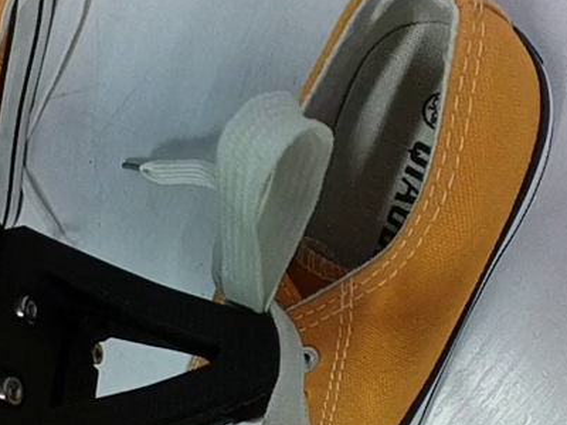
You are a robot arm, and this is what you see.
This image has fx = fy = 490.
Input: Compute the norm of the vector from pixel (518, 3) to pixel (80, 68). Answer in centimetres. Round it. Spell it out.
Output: twenty-three centimetres
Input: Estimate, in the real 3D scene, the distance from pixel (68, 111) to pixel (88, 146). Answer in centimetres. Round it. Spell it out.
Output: three centimetres
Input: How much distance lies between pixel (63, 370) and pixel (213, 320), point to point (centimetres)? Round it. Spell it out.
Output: four centimetres
